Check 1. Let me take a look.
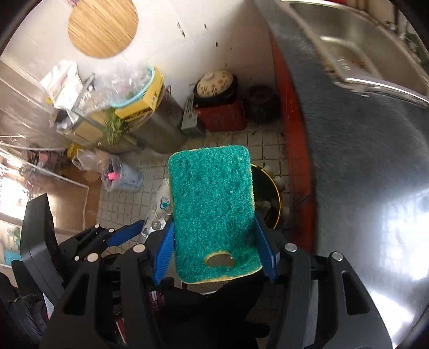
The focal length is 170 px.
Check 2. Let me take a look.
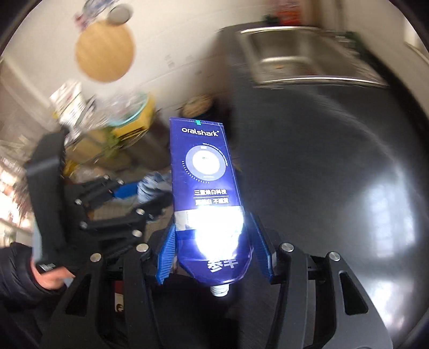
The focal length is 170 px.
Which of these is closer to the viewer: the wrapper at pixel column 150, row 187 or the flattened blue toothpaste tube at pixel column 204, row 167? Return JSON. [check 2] {"answer": "flattened blue toothpaste tube"}
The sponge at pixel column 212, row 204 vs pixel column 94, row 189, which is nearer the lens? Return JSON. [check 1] {"answer": "sponge at pixel column 212, row 204"}
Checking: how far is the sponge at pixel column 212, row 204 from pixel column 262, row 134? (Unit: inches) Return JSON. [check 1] {"answer_in": 39.2}
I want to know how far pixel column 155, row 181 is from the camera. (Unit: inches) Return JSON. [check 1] {"answer_in": 47.0}
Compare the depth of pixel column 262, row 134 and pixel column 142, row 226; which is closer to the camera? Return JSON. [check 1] {"answer": "pixel column 142, row 226"}
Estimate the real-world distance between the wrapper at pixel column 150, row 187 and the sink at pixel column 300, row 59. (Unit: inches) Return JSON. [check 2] {"answer_in": 32.7}
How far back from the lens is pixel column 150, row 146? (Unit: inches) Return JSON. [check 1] {"answer_in": 44.4}
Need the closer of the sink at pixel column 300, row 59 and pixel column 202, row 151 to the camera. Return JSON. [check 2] {"answer": "pixel column 202, row 151"}
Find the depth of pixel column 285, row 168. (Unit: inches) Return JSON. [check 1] {"answer_in": 35.3}
